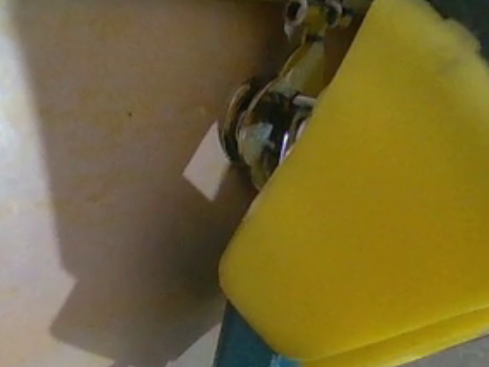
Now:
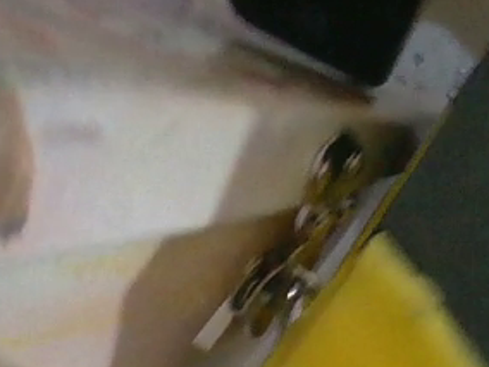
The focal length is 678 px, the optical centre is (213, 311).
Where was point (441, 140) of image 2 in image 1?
moved
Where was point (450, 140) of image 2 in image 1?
moved
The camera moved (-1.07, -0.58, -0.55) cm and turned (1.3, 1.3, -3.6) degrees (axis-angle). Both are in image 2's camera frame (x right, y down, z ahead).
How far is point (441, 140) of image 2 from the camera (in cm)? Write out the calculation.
In image 1: it moved, so can't triangulate
Estimated depth ≈ 8.9 cm
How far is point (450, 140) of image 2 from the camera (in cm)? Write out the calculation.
In image 1: it moved, so can't triangulate
Estimated depth ≈ 8.9 cm
